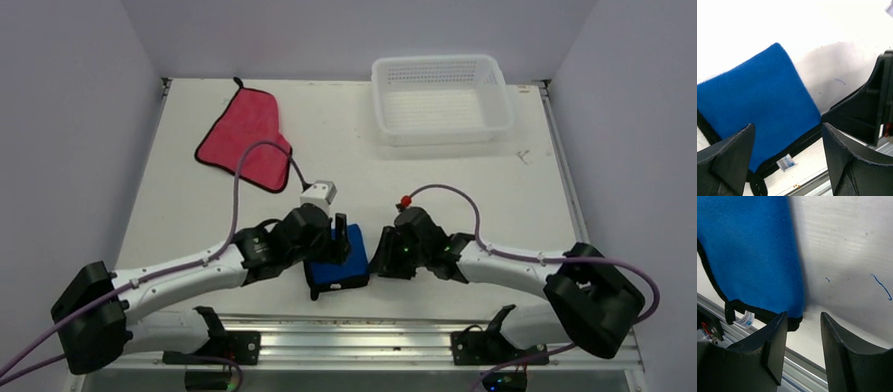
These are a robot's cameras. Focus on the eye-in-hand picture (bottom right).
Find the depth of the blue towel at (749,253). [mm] 159mm
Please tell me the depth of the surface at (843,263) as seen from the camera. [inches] 4.9in
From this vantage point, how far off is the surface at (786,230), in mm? 129mm
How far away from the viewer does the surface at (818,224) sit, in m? 0.123m
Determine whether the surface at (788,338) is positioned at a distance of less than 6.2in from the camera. No
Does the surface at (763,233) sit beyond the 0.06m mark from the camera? Yes
